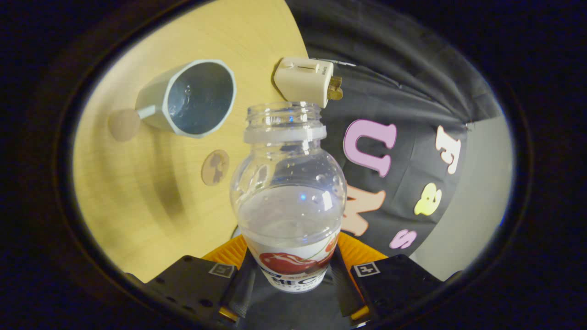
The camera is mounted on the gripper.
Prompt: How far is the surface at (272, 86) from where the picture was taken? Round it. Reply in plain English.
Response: From the lens, the surface at (272, 86) is about 40 cm away.

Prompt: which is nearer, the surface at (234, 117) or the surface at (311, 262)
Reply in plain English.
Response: Between the surface at (234, 117) and the surface at (311, 262), the one closer to the camera is the surface at (311, 262).

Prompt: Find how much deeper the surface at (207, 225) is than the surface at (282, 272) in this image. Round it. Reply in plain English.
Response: Taking the surface at (282, 272) as the reference, the surface at (207, 225) is farther away by 23 cm.

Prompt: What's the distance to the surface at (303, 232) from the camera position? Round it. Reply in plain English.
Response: Measured from the camera, the surface at (303, 232) is 7 cm away.

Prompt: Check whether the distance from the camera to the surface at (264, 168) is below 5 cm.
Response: No

